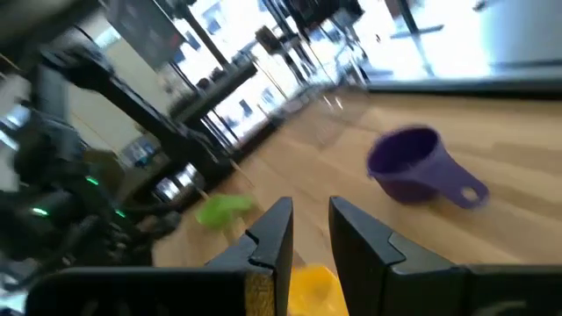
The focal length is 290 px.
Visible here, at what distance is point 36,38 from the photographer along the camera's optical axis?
2.794 meters

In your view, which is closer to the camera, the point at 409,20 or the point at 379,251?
the point at 379,251

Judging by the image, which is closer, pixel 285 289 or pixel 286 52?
pixel 285 289

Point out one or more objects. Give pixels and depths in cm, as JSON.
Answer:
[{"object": "yellow cup", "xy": [313, 294], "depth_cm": 30.1}]

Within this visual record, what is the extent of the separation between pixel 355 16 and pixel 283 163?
117.75 inches

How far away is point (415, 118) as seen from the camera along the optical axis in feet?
1.452

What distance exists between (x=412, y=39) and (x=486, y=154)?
3071mm

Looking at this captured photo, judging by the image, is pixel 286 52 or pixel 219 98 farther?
pixel 286 52

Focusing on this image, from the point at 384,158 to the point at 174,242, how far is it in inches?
19.82

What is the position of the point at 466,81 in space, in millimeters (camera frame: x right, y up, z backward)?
(259, 111, -406)

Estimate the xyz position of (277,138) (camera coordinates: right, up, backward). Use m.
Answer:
(-0.022, 0.052, -0.729)

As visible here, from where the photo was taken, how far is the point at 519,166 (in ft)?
0.915

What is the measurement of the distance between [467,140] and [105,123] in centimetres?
333.9

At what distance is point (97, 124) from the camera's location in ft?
9.480

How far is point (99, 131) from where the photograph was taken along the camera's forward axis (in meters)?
2.912

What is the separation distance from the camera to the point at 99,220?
0.381 metres

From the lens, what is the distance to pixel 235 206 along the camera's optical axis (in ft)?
1.722

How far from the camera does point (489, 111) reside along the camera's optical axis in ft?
1.169
